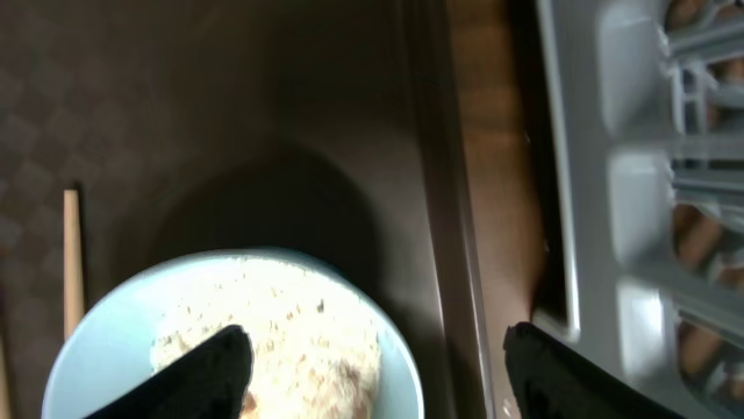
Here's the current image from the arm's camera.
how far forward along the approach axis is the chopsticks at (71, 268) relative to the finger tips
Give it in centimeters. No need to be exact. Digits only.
6
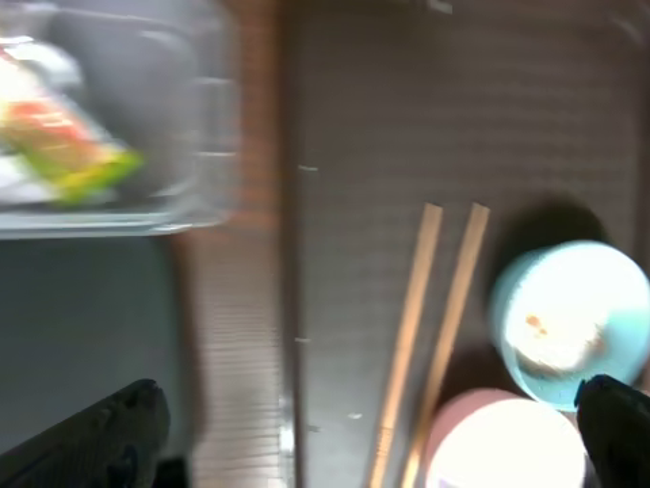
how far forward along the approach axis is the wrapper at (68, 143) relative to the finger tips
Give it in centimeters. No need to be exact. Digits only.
17
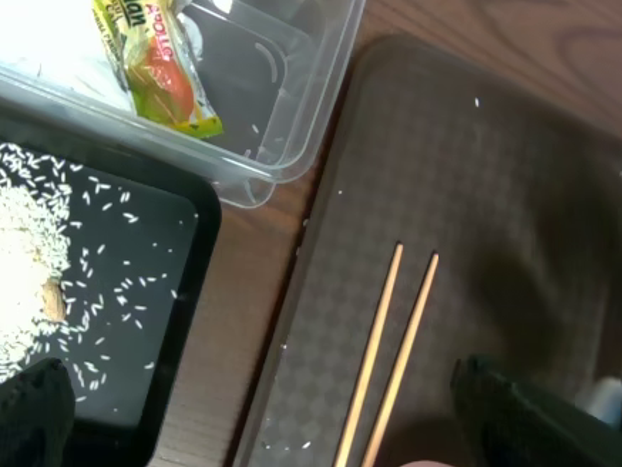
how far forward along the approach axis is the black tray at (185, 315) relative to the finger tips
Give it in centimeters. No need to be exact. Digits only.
18
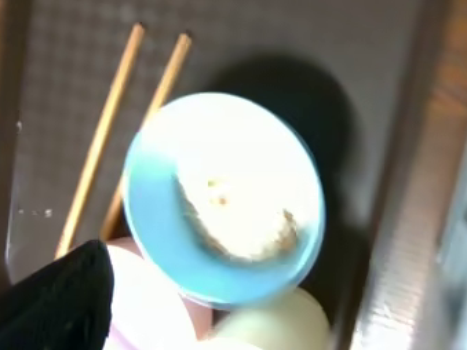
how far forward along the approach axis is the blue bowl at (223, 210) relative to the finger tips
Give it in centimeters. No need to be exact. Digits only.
16
